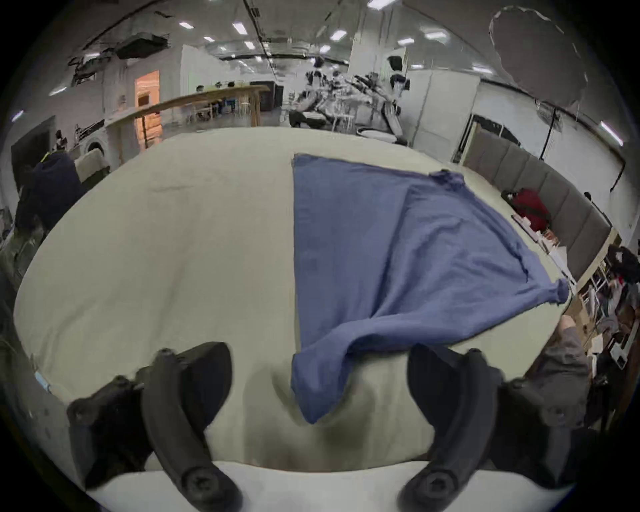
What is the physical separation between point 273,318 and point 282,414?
0.074 metres

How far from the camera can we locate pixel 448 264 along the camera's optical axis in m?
0.213

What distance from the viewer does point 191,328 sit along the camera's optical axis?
0.122 meters

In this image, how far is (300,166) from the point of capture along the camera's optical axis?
0.377 meters

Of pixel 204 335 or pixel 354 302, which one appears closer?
pixel 204 335

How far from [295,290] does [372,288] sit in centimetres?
7.1

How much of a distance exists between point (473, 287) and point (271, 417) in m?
0.258

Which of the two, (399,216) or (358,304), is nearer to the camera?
(358,304)

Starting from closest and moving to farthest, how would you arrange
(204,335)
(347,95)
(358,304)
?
(204,335), (358,304), (347,95)

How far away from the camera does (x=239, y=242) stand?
197mm

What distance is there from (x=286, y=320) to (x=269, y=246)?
3.40 inches

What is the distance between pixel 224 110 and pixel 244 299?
23.208 feet

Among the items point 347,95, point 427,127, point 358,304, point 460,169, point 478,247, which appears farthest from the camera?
point 347,95

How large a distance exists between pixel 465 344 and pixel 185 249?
31.6cm

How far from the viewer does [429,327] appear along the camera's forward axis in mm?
123

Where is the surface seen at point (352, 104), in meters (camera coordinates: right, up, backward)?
(0.669, 3.158, -3.070)

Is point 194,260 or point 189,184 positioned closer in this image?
point 194,260

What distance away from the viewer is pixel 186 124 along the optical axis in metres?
4.125

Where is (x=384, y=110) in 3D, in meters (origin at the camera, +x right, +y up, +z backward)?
(0.858, 1.968, -1.954)

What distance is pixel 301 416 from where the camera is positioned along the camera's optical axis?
0.306 feet

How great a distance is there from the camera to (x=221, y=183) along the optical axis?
0.970ft

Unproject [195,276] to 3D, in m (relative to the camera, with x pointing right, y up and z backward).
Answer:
(-0.120, -0.019, -0.157)

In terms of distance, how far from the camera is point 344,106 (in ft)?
11.067
